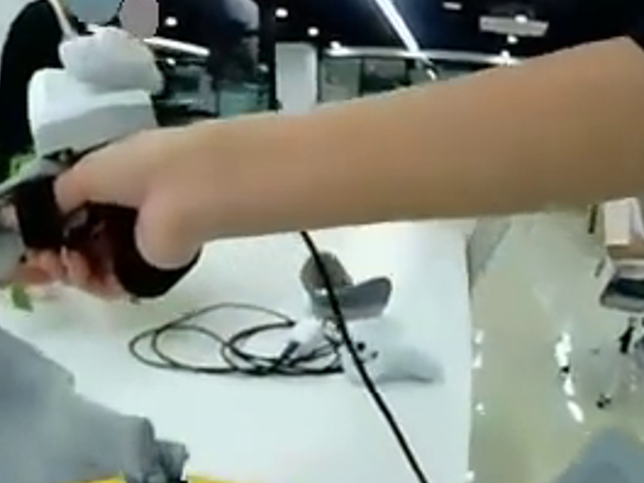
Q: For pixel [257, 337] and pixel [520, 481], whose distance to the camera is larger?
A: pixel [520, 481]
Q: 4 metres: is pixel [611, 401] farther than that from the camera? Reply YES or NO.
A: NO
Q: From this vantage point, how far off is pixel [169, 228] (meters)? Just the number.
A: 0.22
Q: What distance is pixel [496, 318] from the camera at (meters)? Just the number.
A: 3.37
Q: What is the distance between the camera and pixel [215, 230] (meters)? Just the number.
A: 0.23
